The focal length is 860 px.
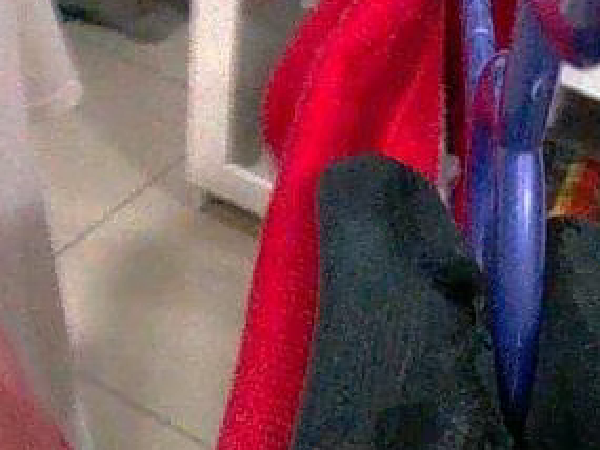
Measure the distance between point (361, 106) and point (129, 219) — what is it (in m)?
1.057

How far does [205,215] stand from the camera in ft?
3.885

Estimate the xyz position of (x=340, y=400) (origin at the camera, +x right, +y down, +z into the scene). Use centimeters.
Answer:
(0.3, 1.3, 6.3)

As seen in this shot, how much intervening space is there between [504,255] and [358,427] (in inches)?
0.97

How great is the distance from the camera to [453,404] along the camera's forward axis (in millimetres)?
61

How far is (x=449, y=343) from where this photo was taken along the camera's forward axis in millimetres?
65

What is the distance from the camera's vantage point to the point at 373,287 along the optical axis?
0.071 m

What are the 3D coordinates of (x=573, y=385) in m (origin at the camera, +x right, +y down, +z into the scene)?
(0.022, 0.013, 0.066)

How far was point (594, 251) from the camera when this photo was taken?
0.079 metres

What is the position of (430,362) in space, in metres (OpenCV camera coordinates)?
(0.010, 0.010, 0.063)

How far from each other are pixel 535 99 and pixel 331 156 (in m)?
0.052

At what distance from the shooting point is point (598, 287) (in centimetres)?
7.4

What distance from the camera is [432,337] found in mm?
65

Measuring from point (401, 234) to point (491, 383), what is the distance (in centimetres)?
1.7

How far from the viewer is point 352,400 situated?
0.205ft

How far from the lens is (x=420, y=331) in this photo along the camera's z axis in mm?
66
